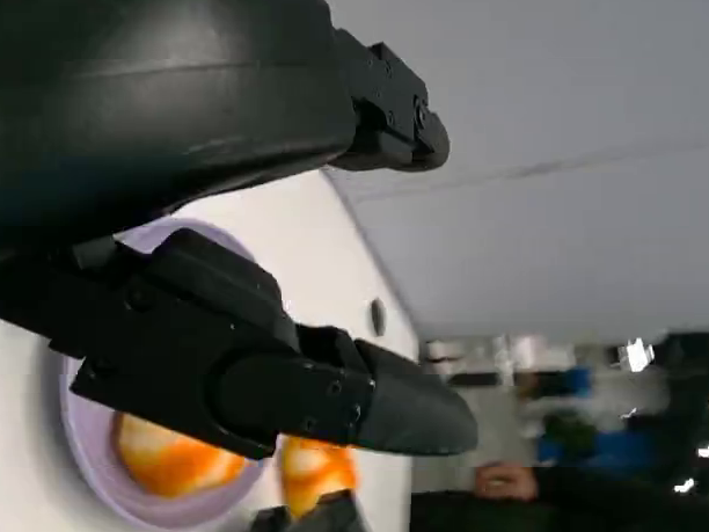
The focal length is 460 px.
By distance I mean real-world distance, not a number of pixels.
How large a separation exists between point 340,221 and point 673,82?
375mm

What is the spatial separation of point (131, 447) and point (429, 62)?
0.387 meters

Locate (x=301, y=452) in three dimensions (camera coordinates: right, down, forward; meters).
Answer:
(-0.044, 0.158, 0.386)

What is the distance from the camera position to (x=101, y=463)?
239mm

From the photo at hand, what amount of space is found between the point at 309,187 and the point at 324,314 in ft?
0.484

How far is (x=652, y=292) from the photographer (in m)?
0.631

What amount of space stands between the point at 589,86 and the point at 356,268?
0.337m

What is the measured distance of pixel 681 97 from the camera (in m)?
0.409

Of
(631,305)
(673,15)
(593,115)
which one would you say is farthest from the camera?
(631,305)

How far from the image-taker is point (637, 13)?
0.361 metres

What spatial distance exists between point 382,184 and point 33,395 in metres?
0.413

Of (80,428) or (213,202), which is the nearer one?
(80,428)

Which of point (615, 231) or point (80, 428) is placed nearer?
point (80, 428)

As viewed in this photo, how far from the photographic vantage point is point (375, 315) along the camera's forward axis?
64.9 cm

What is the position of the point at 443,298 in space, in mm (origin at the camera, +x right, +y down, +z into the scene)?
(139, 51, 715)

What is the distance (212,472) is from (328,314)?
27.3 centimetres

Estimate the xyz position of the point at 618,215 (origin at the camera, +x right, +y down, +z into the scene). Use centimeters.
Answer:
(31.2, -6.1, 53.1)

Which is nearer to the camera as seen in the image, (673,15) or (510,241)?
(673,15)

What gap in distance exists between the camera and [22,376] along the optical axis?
0.223 meters

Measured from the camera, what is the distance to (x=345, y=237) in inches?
23.53

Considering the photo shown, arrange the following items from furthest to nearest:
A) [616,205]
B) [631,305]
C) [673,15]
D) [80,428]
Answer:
[631,305], [616,205], [673,15], [80,428]

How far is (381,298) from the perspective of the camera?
67.9 centimetres

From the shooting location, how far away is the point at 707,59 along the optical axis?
378 mm
